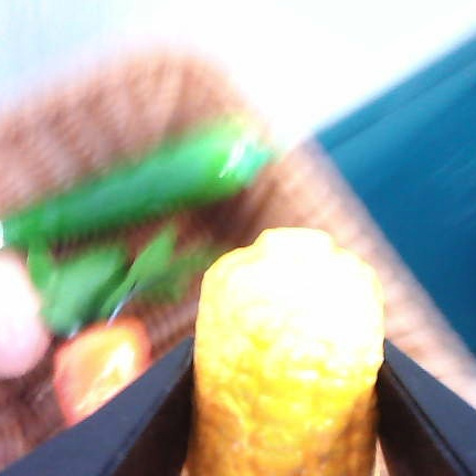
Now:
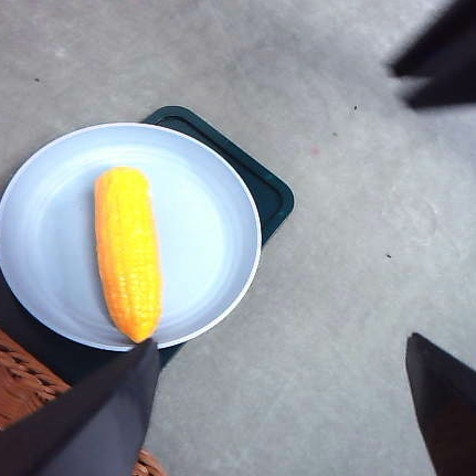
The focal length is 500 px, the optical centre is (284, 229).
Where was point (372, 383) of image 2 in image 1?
out of view
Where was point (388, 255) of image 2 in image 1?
out of view
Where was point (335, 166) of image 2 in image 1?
out of view
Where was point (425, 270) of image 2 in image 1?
out of view
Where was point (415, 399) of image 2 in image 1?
on the gripper
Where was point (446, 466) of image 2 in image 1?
on the gripper
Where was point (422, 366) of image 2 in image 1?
on the gripper
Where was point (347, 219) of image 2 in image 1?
out of view
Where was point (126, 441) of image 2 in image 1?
on the gripper
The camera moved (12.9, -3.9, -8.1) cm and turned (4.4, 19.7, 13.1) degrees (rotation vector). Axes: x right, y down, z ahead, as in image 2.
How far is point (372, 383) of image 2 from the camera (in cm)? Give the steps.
Same point in image 1: out of view, so can't triangulate
Depth by eye ~ 43.6 cm
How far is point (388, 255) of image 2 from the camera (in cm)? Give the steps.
Same point in image 1: out of view, so can't triangulate
Depth by eye ~ 50.6 cm
